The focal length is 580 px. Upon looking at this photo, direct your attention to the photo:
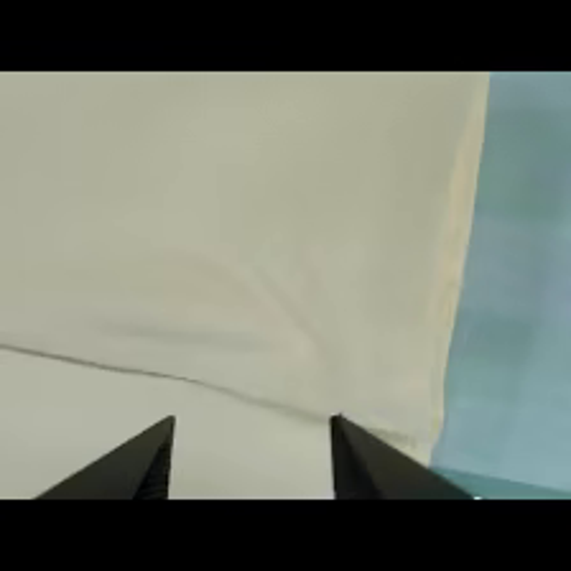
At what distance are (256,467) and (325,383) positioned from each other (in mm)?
63

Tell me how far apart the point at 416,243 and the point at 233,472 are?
0.154 m

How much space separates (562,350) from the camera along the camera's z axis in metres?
0.247

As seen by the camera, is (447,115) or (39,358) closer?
(447,115)

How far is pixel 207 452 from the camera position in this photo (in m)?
0.315

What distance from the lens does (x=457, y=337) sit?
25.6 centimetres

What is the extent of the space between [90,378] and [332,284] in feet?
0.489

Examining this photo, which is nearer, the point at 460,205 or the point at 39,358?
the point at 460,205

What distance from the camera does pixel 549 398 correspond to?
0.256 meters

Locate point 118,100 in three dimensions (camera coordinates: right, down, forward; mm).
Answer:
(-58, -98, 265)

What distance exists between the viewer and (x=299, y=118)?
0.801ft

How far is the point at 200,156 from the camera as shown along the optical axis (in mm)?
263

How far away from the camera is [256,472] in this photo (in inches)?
12.16

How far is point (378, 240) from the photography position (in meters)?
0.250

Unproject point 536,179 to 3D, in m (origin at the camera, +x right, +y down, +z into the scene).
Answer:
(0.111, -0.053, 0.225)

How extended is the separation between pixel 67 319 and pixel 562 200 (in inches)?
9.48

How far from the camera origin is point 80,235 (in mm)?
296

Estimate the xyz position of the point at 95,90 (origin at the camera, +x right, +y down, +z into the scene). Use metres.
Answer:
(-0.069, -0.103, 0.266)

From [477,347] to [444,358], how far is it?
0.015 metres

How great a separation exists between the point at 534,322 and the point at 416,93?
10.6 cm
